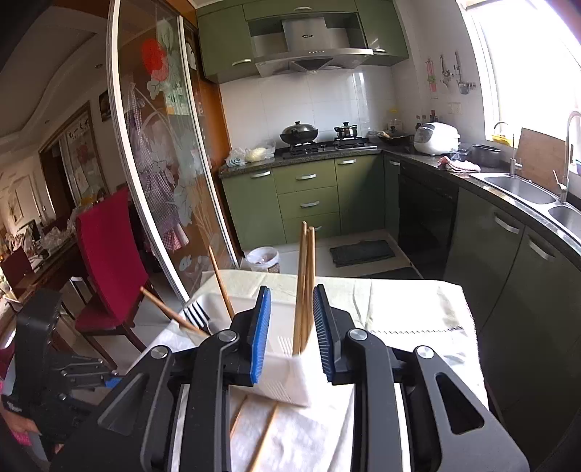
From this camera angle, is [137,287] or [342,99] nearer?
[137,287]

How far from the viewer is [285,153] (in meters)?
1.774

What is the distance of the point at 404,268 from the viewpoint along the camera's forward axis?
145.9 cm

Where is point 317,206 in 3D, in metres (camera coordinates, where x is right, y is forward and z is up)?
(0.231, 1.745, 0.267)

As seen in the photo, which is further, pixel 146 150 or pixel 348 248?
pixel 348 248

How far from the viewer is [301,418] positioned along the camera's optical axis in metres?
0.225

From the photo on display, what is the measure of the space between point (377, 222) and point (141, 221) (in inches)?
67.54

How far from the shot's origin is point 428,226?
1084 mm

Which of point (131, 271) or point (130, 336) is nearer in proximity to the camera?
point (130, 336)

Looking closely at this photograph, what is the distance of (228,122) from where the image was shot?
1.898m

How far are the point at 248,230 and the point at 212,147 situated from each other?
0.749 meters

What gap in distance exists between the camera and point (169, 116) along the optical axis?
935 mm

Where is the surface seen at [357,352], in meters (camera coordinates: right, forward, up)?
(0.025, 0.071, -0.041)

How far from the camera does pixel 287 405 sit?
247mm

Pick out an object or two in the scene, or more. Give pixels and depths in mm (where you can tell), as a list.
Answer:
- fork (196, 312): 234 mm
- red chair (105, 254): 776 mm
- basket (283, 381): 194 mm
- glass sliding door (160, 174)
- standing chopsticks (305, 283): 191 mm

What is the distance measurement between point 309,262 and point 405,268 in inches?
59.93

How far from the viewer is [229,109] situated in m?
1.833

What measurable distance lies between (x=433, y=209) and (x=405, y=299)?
2.870 feet
